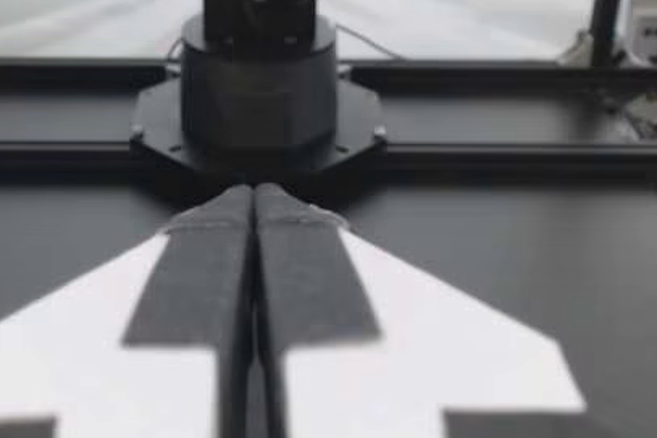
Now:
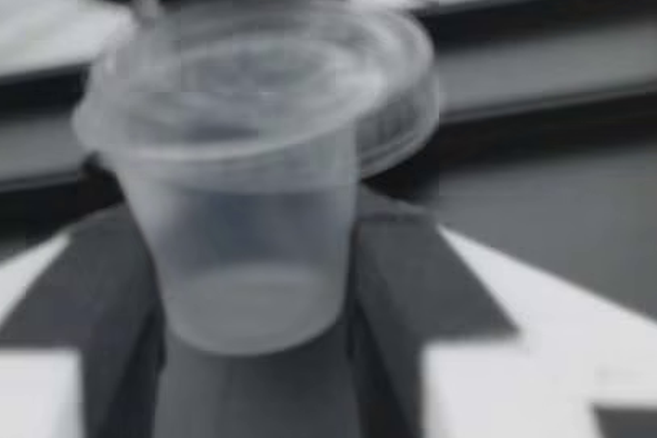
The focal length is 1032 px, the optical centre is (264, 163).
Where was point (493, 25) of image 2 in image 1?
[434, 83]
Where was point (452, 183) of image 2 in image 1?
[391, 192]
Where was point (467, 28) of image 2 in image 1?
[415, 83]
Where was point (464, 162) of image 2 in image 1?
[401, 179]
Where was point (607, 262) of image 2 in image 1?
[484, 255]
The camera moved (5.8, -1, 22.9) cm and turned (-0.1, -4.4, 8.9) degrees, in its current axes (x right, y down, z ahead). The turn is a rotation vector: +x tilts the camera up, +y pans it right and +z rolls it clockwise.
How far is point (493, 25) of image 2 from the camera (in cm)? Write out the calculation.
Match in image 1: (434, 83)
Lens distortion: small
Without the rotation = (434, 83) rotated by (0.1, 4.4, -8.9) degrees = (501, 48)
Parallax in y = 48 − 25 = 23 px
Pixels from centre = 48 − 163 = -115 px
Depth = (focal length × move down − pixels from centre × move ahead) ÷ parallax = (1032 × (-1) − (-115) × 22.9) ÷ 23 = (-1032 − (-2633.5)) ÷ 23 = 1601.5 ÷ 23 = 69.6 cm
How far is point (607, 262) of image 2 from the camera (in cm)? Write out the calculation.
Match in image 1: (484, 255)
Lens distortion: small
Without the rotation = (484, 255) rotated by (0.1, 4.4, -8.9) degrees = (580, 213)
Parallax in y = 213 − 262 = -49 px
Pixels from centre = 213 − 163 = 50 px
Depth = (focal length × move down − pixels from centre × move ahead) ÷ parallax = (1032 × (-1) − 50 × 22.9) ÷ (-49) = (-1032 − 1145) ÷ (-49) = -2177 ÷ (-49) = 44.4 cm
